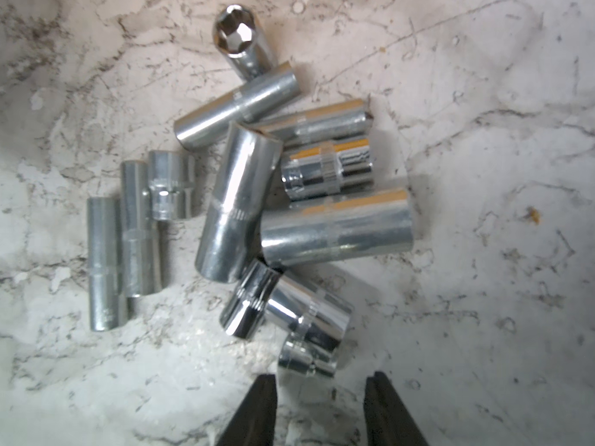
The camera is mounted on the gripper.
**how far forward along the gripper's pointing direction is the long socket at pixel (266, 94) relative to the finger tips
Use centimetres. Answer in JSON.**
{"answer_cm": 5.2}

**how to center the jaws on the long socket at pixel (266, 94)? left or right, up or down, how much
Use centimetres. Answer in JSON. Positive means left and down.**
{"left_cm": 2.1, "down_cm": -8.2}

